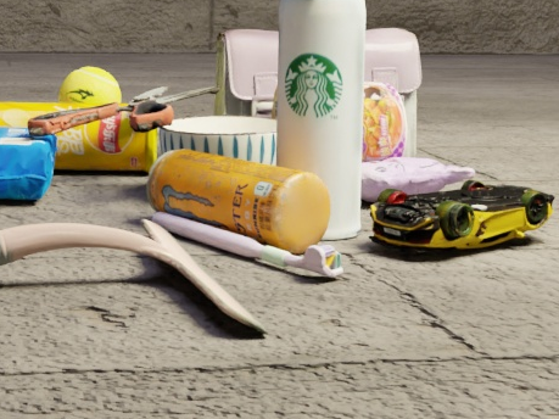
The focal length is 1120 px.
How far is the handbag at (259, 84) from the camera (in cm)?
113.2
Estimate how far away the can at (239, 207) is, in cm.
83.0
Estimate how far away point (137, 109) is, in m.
1.018
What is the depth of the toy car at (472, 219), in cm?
81.3
